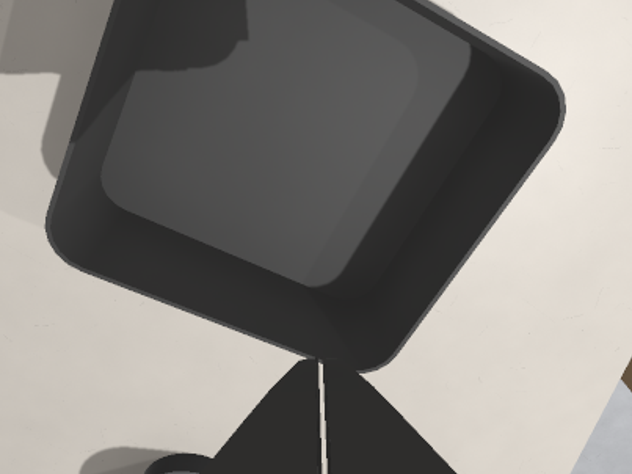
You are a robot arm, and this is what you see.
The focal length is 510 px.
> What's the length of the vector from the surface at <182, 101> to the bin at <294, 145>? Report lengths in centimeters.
Looks like 5.9 centimeters.
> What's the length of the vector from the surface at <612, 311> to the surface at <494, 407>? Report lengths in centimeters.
Looks like 10.0 centimeters.
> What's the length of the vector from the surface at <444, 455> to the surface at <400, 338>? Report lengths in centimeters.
Looks like 17.7 centimeters.
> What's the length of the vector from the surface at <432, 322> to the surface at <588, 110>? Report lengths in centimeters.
Looks like 14.7 centimeters.
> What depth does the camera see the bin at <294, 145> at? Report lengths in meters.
0.258 meters or so.
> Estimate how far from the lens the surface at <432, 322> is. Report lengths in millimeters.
317 millimeters.
